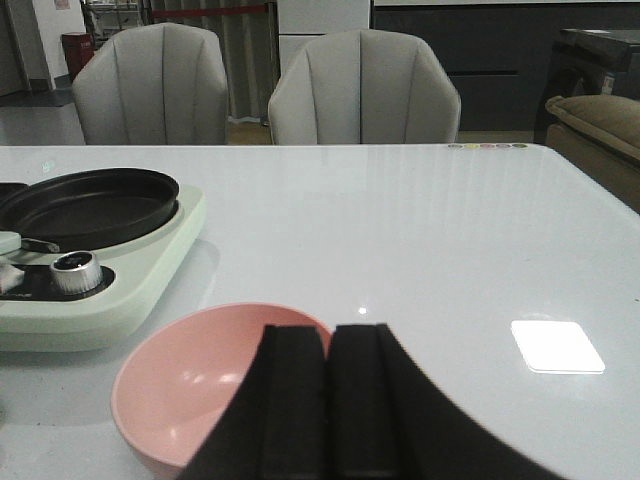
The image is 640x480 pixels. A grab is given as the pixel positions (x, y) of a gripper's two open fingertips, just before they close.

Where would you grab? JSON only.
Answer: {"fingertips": [[37, 289], [117, 269]]}

